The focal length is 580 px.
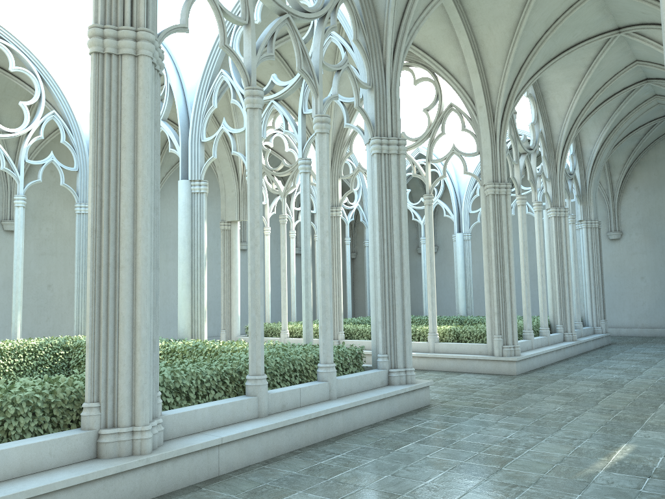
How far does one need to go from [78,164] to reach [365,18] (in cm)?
847

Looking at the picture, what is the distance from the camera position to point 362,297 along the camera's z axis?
2979 cm

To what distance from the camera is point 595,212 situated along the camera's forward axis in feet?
62.7

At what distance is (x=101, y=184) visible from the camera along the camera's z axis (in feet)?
16.4

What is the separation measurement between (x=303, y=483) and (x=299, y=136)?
6333 millimetres

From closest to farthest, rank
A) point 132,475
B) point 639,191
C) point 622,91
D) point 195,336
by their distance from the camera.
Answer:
point 132,475 < point 195,336 < point 622,91 < point 639,191

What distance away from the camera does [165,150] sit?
19.9 meters

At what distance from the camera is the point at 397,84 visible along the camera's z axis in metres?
8.97

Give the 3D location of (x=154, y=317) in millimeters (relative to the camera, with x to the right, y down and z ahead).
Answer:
(-1623, 618, 5243)

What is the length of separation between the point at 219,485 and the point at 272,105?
7136mm

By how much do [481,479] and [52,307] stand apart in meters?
15.6

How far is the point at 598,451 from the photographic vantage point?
5.92 m

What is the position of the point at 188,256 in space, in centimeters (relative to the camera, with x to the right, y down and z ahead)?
(-285, 13, 1137)

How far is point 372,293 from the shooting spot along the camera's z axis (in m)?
8.88

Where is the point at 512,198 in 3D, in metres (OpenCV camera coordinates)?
(7.91, -2.24, 25.36)

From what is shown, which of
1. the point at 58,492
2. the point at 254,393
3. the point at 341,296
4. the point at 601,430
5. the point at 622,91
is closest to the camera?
the point at 58,492

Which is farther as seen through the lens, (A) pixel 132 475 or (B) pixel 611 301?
(B) pixel 611 301

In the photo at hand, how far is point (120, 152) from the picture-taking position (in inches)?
199

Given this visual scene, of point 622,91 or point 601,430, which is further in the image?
point 622,91

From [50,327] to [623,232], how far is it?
20808 millimetres

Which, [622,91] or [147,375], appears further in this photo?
[622,91]

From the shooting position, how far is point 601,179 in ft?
74.9

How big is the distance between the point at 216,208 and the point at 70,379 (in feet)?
58.7
